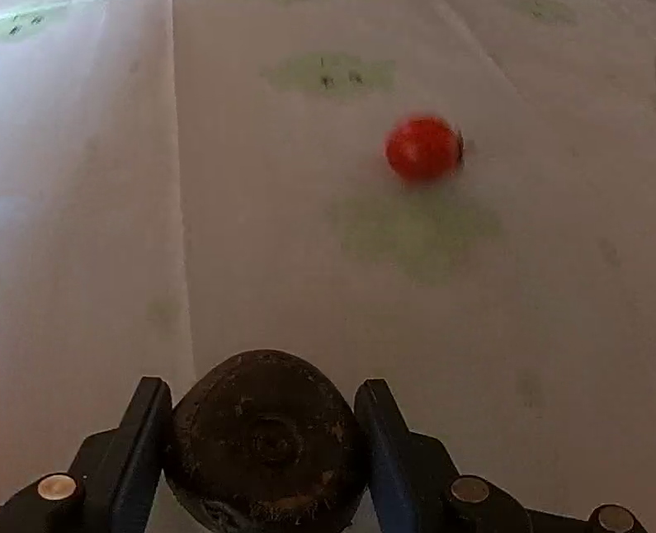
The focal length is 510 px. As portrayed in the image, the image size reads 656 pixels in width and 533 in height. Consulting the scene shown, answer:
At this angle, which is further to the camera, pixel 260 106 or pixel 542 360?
pixel 260 106

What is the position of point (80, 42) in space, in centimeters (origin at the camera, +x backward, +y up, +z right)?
(-22.7, 12.0, -12.8)

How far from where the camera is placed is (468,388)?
0.147 metres

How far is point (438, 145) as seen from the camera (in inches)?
7.06

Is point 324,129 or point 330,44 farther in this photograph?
point 330,44

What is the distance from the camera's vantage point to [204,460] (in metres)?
0.092

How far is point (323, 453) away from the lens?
0.096m

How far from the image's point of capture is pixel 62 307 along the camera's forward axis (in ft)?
0.470

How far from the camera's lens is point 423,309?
6.35 inches

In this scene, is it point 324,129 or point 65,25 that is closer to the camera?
point 324,129

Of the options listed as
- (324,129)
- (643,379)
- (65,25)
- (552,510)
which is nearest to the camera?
(552,510)

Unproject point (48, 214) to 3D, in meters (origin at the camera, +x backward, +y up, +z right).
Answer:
(-0.163, 0.019, -0.101)

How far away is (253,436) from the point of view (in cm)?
9.6

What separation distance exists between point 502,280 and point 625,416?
0.216ft

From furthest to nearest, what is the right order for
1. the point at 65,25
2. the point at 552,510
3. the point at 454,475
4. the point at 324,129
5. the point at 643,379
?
the point at 65,25 → the point at 324,129 → the point at 643,379 → the point at 552,510 → the point at 454,475

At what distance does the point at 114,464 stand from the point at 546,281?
15.4 centimetres

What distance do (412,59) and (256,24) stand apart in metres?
0.085

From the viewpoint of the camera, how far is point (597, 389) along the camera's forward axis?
0.494 feet

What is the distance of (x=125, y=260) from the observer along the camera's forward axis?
156mm

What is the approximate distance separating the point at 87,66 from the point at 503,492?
0.244m

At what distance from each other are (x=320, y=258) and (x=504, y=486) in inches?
3.66

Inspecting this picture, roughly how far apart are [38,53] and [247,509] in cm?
24.8

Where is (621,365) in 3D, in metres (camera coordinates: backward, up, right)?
(-0.156, -0.035, 0.106)
